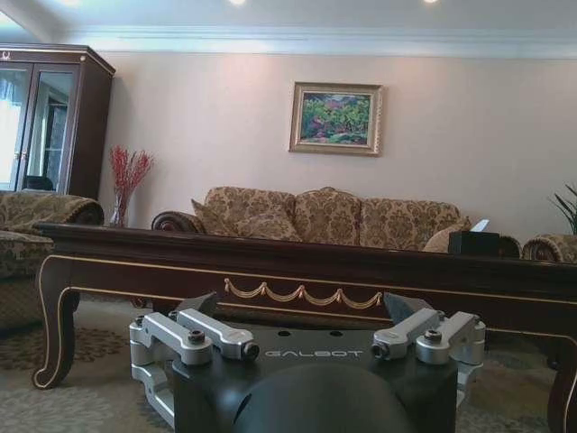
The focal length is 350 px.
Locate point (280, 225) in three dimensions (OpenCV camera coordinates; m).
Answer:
(-0.025, 0.054, 2.637)

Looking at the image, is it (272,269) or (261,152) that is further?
(261,152)

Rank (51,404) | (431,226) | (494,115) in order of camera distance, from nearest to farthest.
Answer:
(51,404) < (431,226) < (494,115)

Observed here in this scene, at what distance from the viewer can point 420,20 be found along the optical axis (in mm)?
2985

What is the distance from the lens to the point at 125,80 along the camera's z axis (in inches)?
134.28

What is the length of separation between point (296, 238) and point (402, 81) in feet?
5.748

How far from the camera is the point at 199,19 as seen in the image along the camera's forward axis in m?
3.231

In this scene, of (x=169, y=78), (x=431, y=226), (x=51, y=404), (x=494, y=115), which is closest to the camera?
(x=51, y=404)

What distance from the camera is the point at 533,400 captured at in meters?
1.291

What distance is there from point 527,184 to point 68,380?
11.068 ft

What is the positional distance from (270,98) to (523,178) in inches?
90.20

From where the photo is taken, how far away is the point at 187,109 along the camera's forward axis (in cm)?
331.6

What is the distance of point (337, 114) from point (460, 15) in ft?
4.140

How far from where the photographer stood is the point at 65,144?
296.6 cm

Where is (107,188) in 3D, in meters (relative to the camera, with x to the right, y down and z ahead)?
(-1.676, -0.292, 3.333)

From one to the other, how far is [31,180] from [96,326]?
1974mm

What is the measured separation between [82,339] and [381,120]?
273.8 cm

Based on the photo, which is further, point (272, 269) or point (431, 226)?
point (431, 226)

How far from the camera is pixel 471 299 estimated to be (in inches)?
37.51

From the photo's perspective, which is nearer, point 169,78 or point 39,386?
point 39,386

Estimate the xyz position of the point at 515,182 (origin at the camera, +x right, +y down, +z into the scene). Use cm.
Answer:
(194.1, -30.3, 293.6)

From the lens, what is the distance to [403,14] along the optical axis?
294.0 centimetres

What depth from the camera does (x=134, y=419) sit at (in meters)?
0.932
